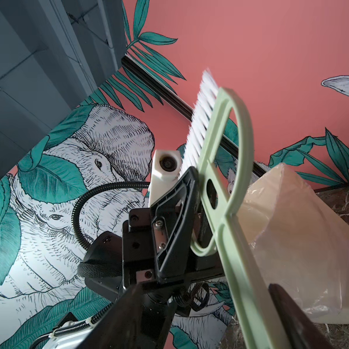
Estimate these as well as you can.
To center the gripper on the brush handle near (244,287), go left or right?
Right.
